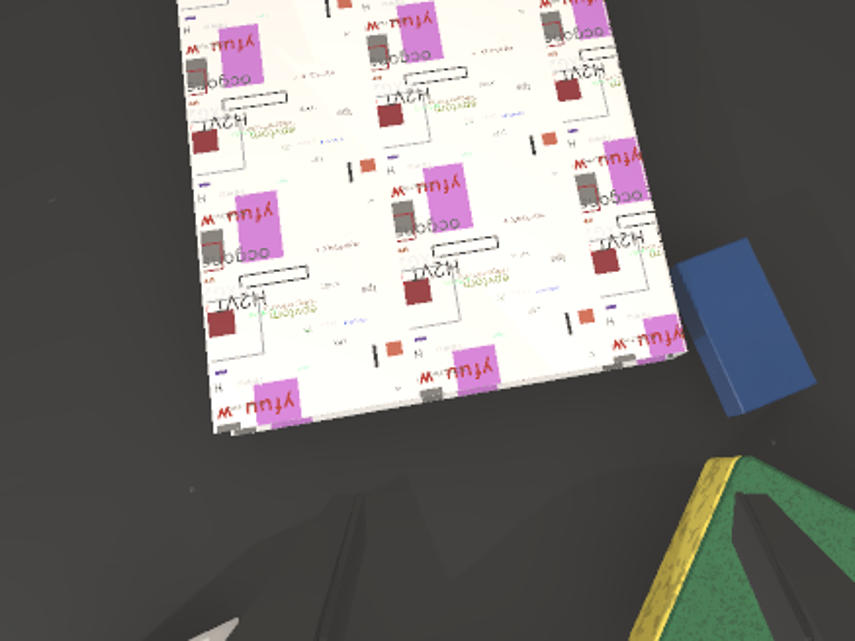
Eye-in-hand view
**Determine if the end effector, advanced 20 centimetres along its pointing direction, would still be short of the block located at (x=738, y=329). Reply YES or NO.**
NO

**how far is the book located at (x=405, y=118) off the gripper centerline, left or right (cm)? Roughly is fine. Leave out the unit. Positive means left.**
4

**Identify whether the end effector should move up or down in the wrist image to point at the book located at (x=405, y=118).**
up

**How much more forward travel do the fingers need to be level with the surface at (x=357, y=622) (cm)? Roughly is fine. Leave out the unit.**
6

**How far left or right should I steer the arm to line up with the block located at (x=738, y=329) (cm)? Roughly is fine. Leave out the unit. Use signs: + is left.**
-6

